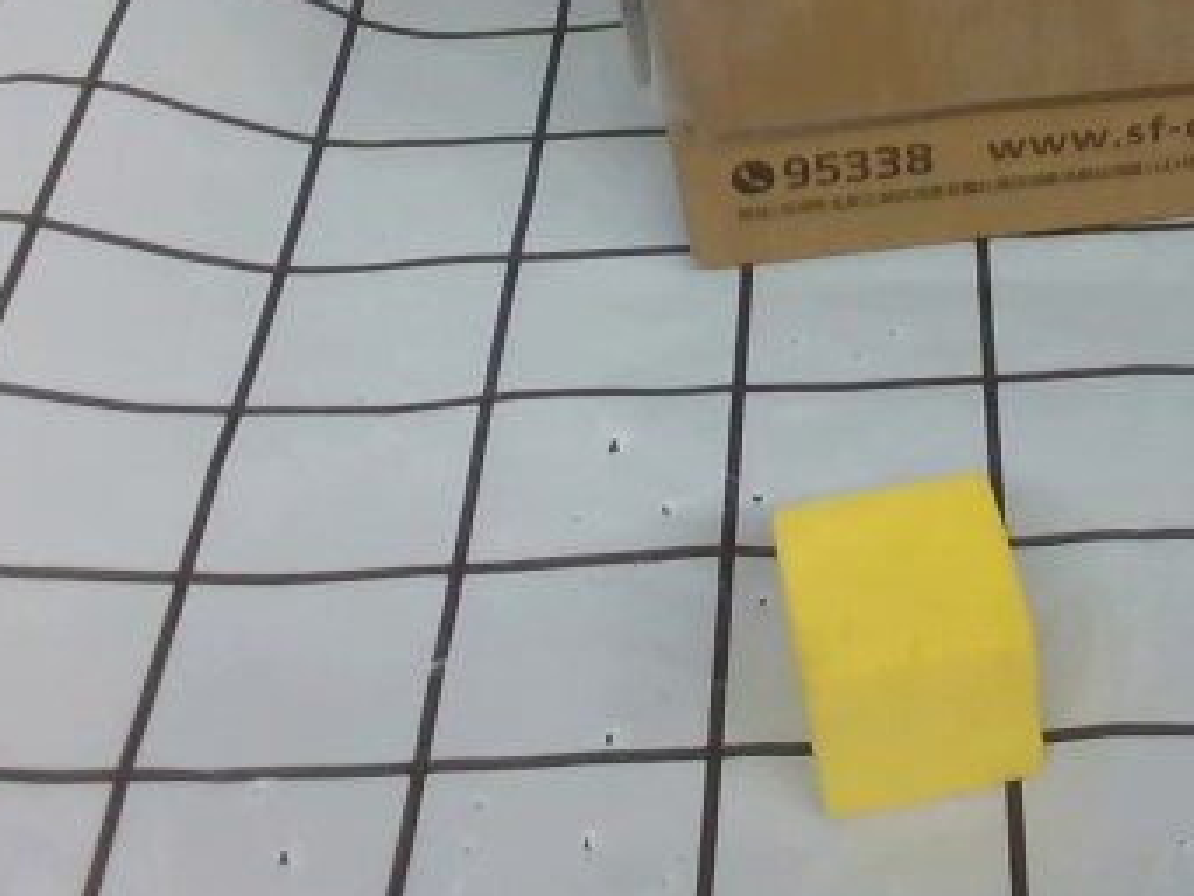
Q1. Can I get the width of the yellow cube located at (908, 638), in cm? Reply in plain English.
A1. The yellow cube located at (908, 638) is roughly 3.6 centimetres across.

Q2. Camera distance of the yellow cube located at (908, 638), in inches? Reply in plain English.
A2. The yellow cube located at (908, 638) lies at roughly 12.7 inches from the camera.

